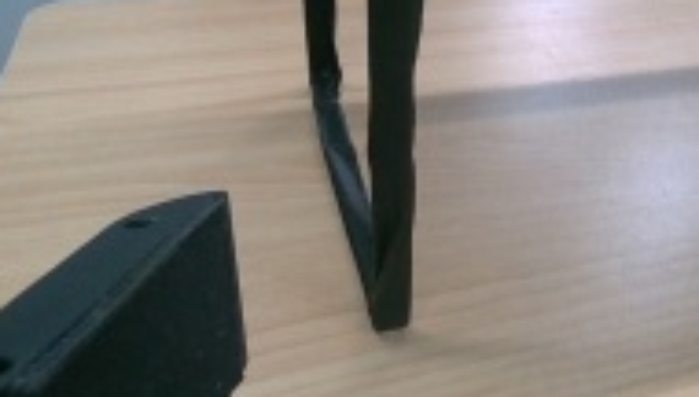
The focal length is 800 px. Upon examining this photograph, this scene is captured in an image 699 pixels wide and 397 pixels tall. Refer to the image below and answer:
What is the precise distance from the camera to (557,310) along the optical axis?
0.270 metres

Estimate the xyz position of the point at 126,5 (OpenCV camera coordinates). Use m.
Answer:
(-0.137, -0.123, 0.540)

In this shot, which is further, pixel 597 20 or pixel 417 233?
pixel 597 20

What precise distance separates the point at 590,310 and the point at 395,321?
2.66 inches

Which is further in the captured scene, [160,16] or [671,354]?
[160,16]

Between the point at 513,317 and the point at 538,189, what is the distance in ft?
0.275

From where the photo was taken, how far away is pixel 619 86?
1.368ft

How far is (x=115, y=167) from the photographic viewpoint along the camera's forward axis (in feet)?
1.209

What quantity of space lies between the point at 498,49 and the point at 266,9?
0.510 ft

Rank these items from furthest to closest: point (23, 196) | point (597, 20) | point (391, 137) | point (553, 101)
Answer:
point (597, 20), point (553, 101), point (23, 196), point (391, 137)

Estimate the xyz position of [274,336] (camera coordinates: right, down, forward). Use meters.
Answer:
(-0.023, 0.045, 0.271)

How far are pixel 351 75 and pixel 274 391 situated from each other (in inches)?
9.00

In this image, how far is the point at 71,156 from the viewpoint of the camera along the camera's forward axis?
0.378 meters

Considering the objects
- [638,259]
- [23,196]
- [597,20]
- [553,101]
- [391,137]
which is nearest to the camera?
[391,137]

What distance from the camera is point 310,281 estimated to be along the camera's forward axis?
0.965 ft

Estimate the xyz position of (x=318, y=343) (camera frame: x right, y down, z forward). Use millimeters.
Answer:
(-9, 47, 267)

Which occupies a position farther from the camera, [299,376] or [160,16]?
[160,16]

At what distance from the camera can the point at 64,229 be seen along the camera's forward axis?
12.96 inches

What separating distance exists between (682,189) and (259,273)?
7.07 inches

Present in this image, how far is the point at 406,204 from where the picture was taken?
231 mm

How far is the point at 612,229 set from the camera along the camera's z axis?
1.010 feet

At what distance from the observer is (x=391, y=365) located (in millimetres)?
256

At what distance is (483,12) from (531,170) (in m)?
0.201
